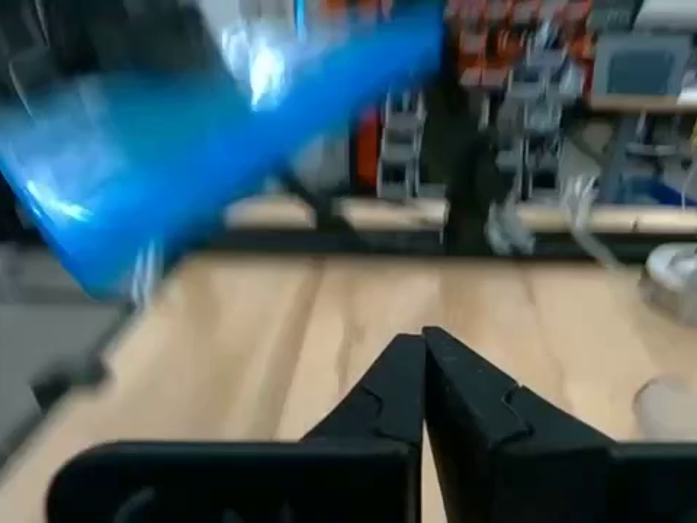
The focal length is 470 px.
Report the depth value at the spot at (357, 343). Use a full sentence.
The distance between the lens and the spot at (357, 343) is 45.5cm.
please estimate depth for the spot at (590, 83)
Use a full sentence.
From the viewpoint of this photo, the spot at (590, 83) is 191.0cm away.
closer one? the spot at (632, 82) / the spot at (433, 112)
Use a full sentence.
When the spot at (632, 82) and the spot at (433, 112) are compared by distance to the camera, the closer is the spot at (433, 112).
How far into the scene is the spot at (577, 225), counting from the camera? Use a full sentence.
As far as I can tell, the spot at (577, 225) is 61.8cm from the camera.
Depth reading at the spot at (267, 315)? Tell me briefly.
From the lens, the spot at (267, 315) is about 49.9cm away.
